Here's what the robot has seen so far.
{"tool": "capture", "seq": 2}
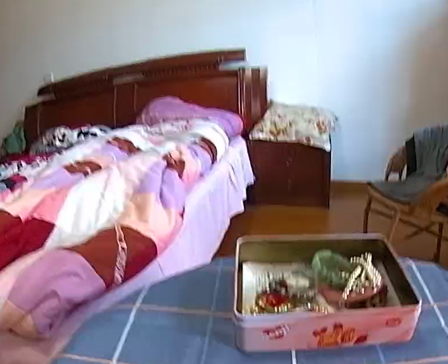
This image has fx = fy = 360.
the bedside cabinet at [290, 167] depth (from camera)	7.3 ft
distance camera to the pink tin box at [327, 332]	1.0 ft
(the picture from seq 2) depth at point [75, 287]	2.0 ft
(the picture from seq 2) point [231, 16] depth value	7.9 ft
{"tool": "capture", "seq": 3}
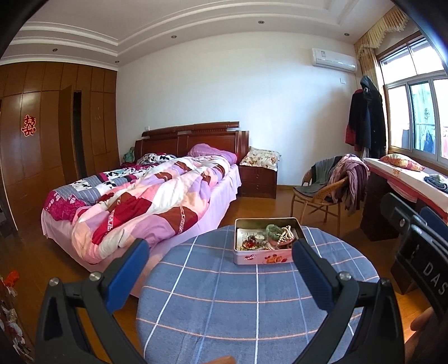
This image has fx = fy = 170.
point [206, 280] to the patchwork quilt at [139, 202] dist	2.4 ft
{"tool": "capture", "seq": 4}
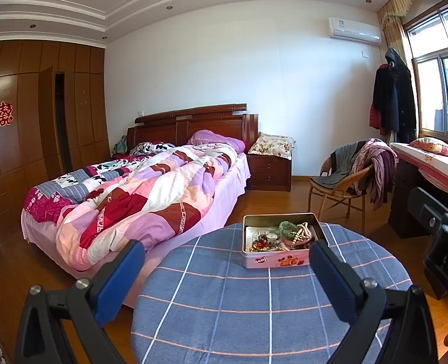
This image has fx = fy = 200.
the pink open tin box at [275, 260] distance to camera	1.3 ft
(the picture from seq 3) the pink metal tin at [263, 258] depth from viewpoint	1.3 ft
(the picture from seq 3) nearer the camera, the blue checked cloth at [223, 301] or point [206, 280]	the blue checked cloth at [223, 301]
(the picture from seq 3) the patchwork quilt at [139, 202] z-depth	3.1 ft
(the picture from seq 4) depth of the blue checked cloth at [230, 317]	0.9 ft
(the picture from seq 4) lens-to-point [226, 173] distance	5.4 ft
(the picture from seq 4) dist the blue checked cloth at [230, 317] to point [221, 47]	9.6 ft
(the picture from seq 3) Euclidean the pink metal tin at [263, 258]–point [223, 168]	4.8 ft
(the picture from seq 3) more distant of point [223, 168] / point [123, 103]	point [123, 103]
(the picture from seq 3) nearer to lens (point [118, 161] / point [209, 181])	point [209, 181]
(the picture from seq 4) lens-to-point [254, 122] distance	7.7 ft
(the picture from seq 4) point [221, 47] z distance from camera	7.6 ft
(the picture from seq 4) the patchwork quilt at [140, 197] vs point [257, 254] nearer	point [257, 254]
